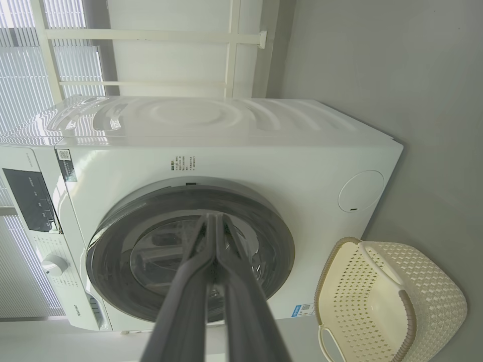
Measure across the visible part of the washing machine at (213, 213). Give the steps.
Actual size: about 79.4 cm
Opposite edges: (18, 213), (372, 213)
Apparent size = 372 - 18 = 354 px
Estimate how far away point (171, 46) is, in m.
1.234
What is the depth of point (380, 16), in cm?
57.6
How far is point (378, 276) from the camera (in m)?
0.586
